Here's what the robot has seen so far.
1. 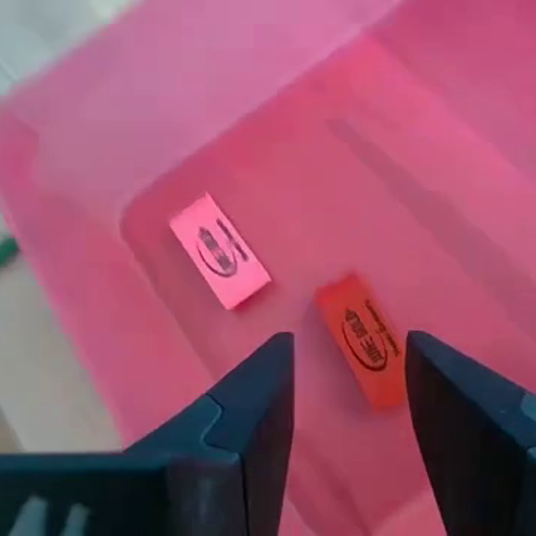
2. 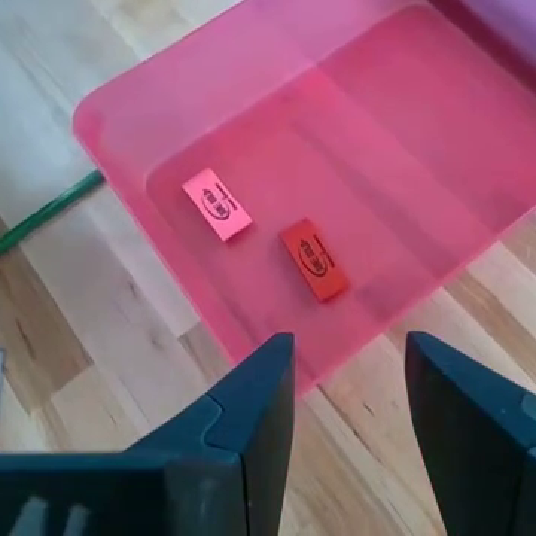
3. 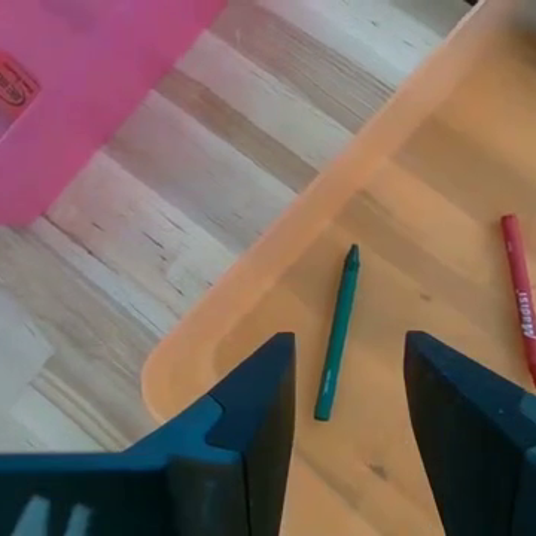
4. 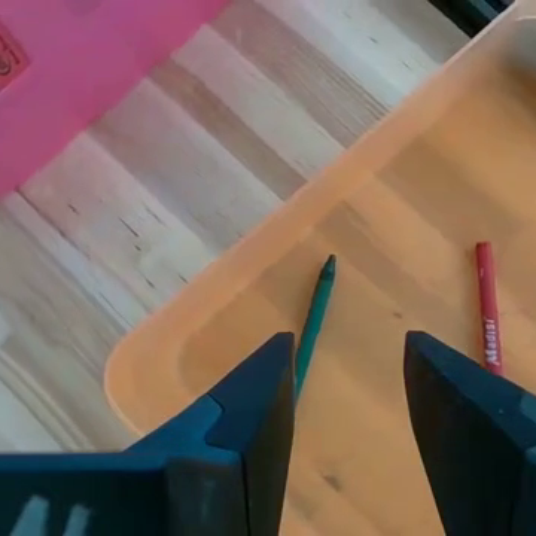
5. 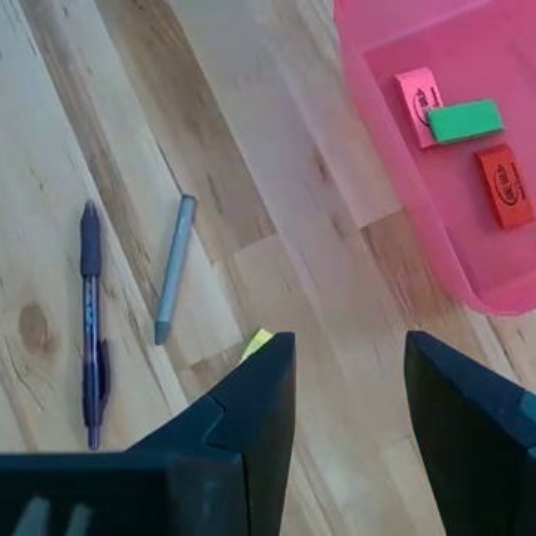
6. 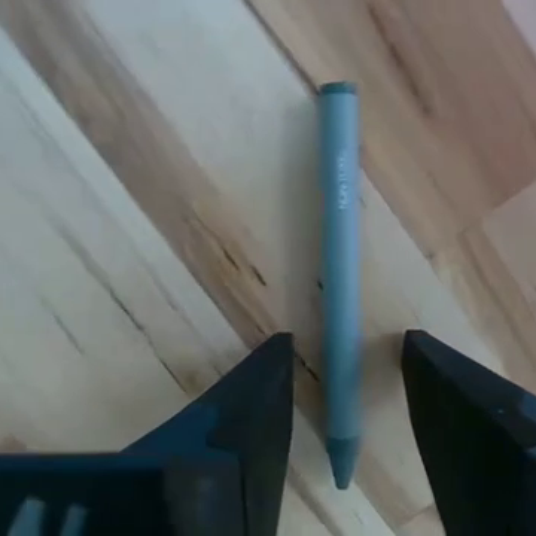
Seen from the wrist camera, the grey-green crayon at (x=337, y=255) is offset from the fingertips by 0.005 m left.
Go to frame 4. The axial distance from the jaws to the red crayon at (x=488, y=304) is 0.132 m.
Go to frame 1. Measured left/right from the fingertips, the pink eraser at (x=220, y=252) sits 0.046 m left.
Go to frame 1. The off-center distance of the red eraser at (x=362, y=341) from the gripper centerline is 0.008 m right.
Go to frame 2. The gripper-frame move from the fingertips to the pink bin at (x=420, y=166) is 0.058 m right, 0.010 m up and 0.208 m forward.
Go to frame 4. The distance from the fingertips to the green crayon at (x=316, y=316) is 0.136 m.
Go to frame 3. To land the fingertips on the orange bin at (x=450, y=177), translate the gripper 0.063 m right, 0.012 m up and 0.158 m forward.
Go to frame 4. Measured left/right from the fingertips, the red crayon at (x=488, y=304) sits 0.082 m right.
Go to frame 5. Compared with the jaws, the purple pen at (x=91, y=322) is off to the left.
